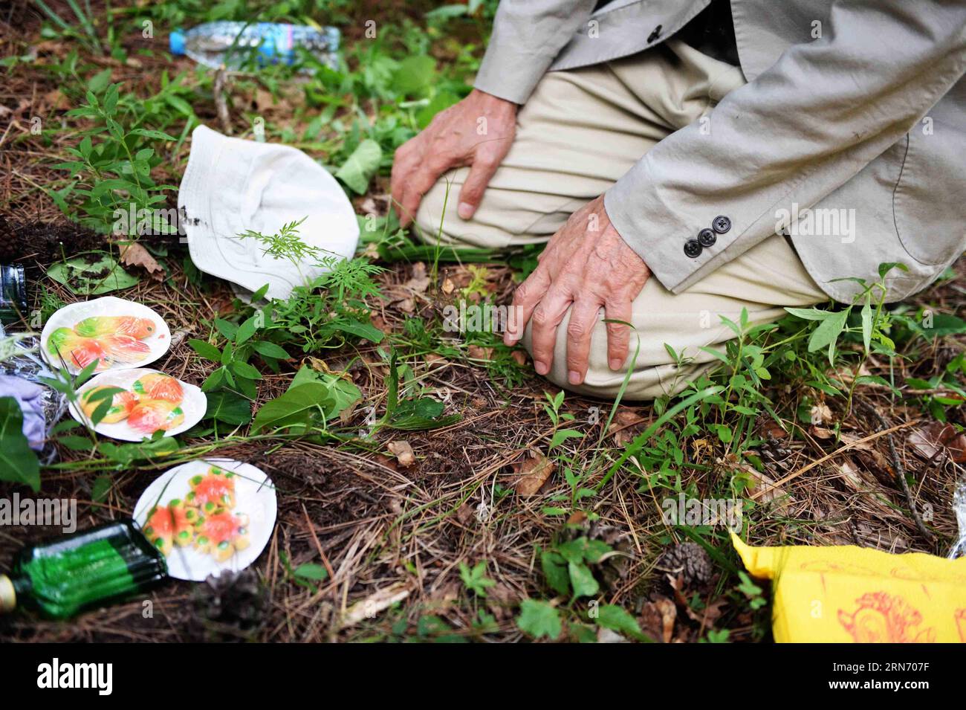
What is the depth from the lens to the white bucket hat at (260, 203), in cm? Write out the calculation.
Opposite edges: (178, 213), (356, 213)
True span across the line of sight ≈ 17.1 cm
Span in the image = 356 − 178 = 178 px
Focal length ≈ 950 px
Depth = focal length × true span / span in the image = 950 × 17.1 / 178 = 91.3 cm
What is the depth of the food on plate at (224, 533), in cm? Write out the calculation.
Opposite edges: (193, 542), (249, 542)
True span across the line of sight ≈ 4.2 cm
Span in the image = 249 − 193 = 56 px
Depth = focal length × true span / span in the image = 950 × 4.2 / 56 = 71.2 cm
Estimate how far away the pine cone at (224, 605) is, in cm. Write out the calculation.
Opposite edges: (191, 604), (266, 604)
True span across the line of sight ≈ 5.3 cm
Span in the image = 266 − 191 = 75 px
Depth = focal length × true span / span in the image = 950 × 5.3 / 75 = 67.1 cm
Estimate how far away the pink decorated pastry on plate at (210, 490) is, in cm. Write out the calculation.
Opposite edges: (185, 497), (235, 497)
True span across the line of sight ≈ 3.8 cm
Span in the image = 235 − 185 = 50 px
Depth = focal length × true span / span in the image = 950 × 3.8 / 50 = 72.2 cm
